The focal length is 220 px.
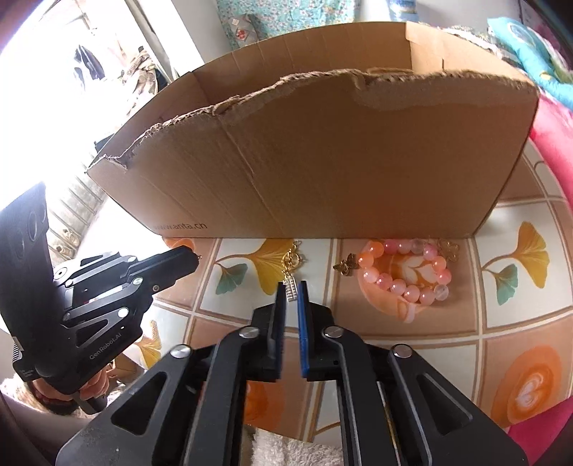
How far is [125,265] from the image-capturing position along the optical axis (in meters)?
0.123

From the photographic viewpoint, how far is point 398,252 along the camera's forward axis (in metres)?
0.139

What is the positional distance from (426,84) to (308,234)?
12.7cm

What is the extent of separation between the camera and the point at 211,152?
10.3 cm

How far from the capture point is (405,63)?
0.594 ft

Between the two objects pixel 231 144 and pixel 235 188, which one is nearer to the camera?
pixel 231 144

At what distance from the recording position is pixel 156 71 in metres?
1.193

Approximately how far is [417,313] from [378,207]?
0.071m

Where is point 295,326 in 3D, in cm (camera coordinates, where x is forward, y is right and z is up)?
(13.1, 0.2, -5.7)

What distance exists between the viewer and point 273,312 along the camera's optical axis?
0.096m

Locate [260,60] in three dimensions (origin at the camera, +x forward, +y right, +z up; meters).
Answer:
(0.217, -0.041, 0.226)

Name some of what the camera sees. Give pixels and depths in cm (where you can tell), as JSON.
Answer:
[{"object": "cardboard box", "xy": [340, 153], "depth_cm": 9.4}, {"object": "pink bead bracelet", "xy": [404, 272]}, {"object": "gold chain", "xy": [292, 258]}]

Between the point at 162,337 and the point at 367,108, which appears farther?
the point at 162,337

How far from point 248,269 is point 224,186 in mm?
69

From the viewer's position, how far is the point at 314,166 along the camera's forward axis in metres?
0.103

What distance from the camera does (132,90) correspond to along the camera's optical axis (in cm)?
116.7

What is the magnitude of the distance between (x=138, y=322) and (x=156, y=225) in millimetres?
132

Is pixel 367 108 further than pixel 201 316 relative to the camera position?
No
